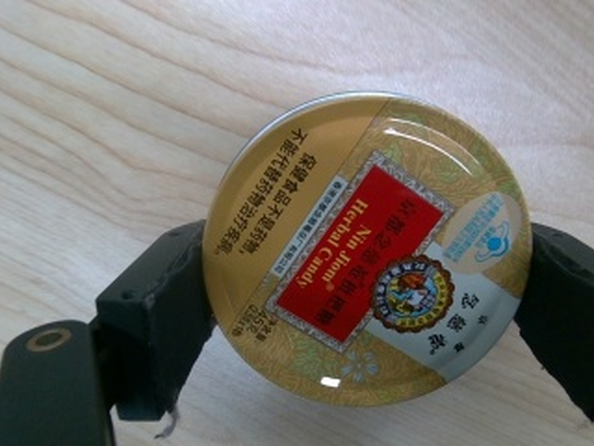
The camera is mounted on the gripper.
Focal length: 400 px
Question: So how far is the point at <331, 313> from the round gold candy tin seen at <366, 251>? Reply in plain English.
Answer: As the crow flies, the point at <331, 313> to the round gold candy tin seen at <366, 251> is 1.5cm.

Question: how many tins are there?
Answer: just one

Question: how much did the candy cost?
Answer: can't tell from the photo

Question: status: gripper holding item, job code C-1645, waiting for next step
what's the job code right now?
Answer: the job code is C-1645.

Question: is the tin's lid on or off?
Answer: it's on

